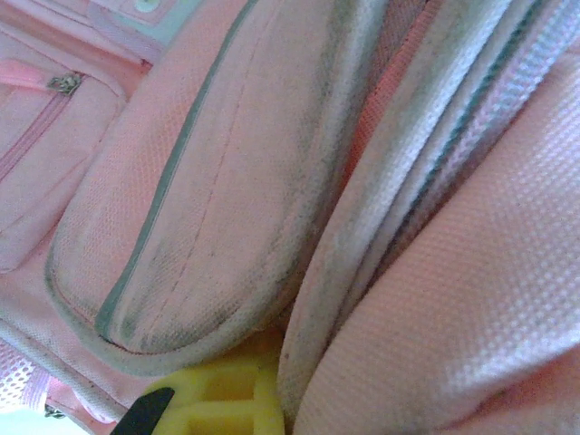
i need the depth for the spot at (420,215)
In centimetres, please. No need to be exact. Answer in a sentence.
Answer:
It's roughly 7 centimetres from the lens.
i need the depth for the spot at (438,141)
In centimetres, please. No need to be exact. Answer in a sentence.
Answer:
It's roughly 6 centimetres from the lens.
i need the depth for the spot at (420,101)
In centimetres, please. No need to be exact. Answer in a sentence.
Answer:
It's roughly 6 centimetres from the lens.
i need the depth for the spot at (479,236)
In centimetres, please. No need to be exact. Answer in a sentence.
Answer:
It's roughly 6 centimetres from the lens.
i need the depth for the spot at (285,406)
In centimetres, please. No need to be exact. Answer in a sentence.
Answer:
It's roughly 7 centimetres from the lens.
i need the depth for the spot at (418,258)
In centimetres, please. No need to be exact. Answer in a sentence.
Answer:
It's roughly 6 centimetres from the lens.
